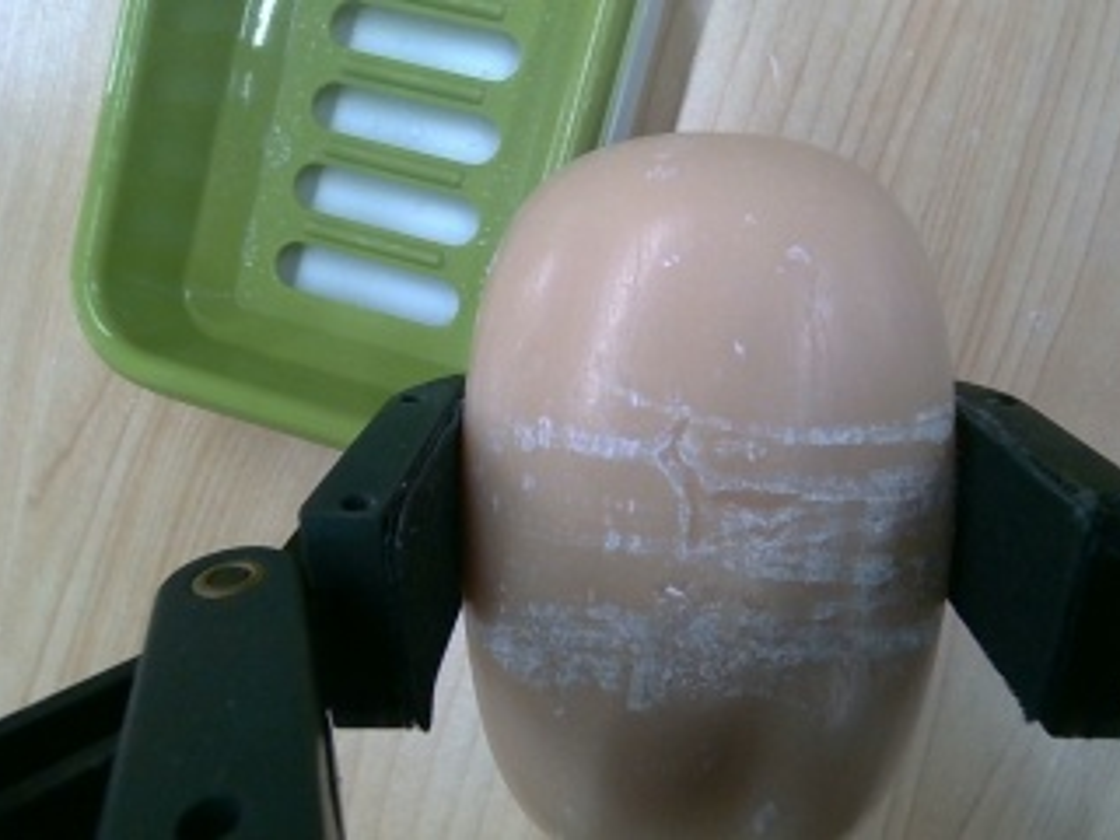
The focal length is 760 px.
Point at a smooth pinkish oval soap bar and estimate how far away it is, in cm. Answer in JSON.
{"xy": [708, 397], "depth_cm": 7.1}
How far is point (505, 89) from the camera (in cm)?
15.6
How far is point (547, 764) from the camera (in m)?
0.080
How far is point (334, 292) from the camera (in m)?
0.165
